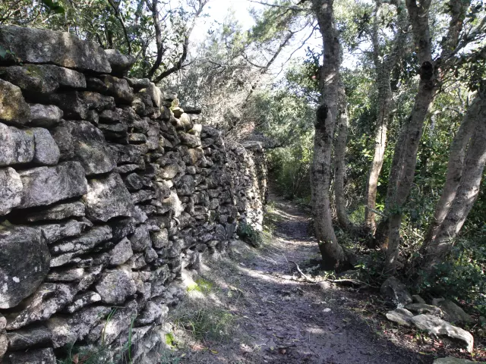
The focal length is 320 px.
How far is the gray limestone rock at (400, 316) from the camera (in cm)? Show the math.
Edge pixels: (385, 315), (412, 323)
Physical size ≈ 37.1 cm
Apparent size = sqrt((412 - 385)^2 + (323 - 315)^2) = 28 px
Depth = focal length * physical size / apparent size = 320 * 37.1 / 28 = 424.0 cm
